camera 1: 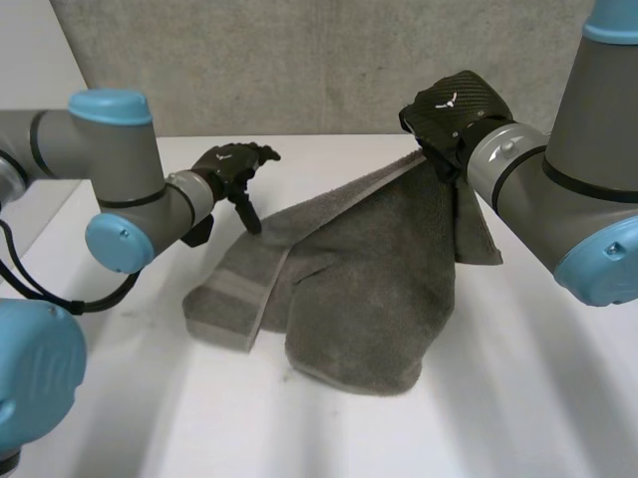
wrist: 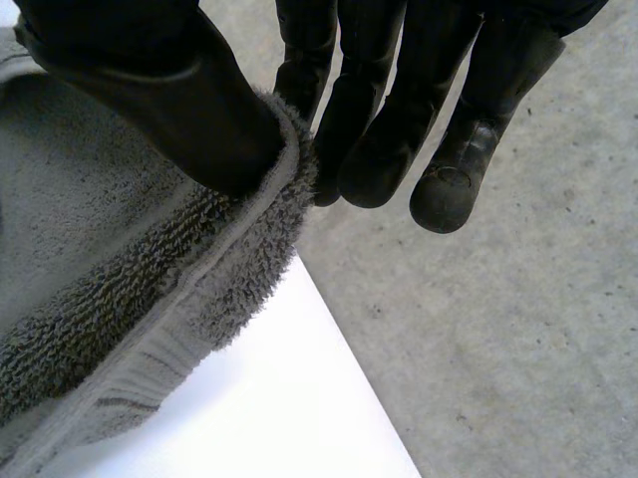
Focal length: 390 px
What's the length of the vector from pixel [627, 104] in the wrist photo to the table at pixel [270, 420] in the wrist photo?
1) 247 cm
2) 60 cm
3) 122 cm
2)
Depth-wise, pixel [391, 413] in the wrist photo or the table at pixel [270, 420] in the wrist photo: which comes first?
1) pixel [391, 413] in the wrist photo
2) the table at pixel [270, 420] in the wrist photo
2)
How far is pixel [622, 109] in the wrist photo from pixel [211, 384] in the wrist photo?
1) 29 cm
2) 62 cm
2)
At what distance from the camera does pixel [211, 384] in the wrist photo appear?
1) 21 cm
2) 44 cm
2)
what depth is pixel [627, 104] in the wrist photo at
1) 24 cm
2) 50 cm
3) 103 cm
2)
